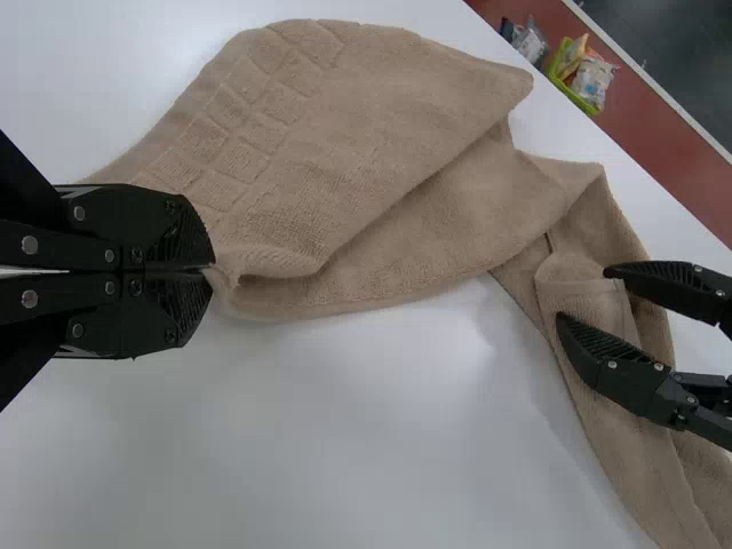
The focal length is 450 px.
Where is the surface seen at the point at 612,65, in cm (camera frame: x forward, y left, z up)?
(176.5, -98.1, 81.2)

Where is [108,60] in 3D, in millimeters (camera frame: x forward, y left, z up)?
(285, 165, 135)

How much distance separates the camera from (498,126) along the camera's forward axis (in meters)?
0.391

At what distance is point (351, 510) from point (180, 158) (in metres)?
0.228

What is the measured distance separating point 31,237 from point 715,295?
36.5 cm

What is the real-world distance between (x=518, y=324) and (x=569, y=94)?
5.823ft

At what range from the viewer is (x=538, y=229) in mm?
344

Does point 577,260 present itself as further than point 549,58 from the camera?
No

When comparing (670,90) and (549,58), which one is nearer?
(549,58)

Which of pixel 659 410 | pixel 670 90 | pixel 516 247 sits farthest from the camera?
pixel 670 90

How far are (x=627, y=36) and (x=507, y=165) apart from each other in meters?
3.101

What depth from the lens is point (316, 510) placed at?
234mm

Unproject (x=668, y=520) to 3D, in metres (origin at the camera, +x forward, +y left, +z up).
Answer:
(0.305, -0.208, -0.172)

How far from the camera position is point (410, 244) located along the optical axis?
1.043 feet

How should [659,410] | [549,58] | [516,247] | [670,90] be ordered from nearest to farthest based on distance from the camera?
1. [659,410]
2. [516,247]
3. [549,58]
4. [670,90]

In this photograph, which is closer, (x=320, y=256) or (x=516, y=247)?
(x=320, y=256)

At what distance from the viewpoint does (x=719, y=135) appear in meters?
2.726

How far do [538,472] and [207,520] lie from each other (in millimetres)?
208

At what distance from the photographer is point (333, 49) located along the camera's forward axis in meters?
0.340

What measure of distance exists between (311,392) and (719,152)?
10.685ft

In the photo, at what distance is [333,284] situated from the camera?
285 mm

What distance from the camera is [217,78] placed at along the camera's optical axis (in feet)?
0.969

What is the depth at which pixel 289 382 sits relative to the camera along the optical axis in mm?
254
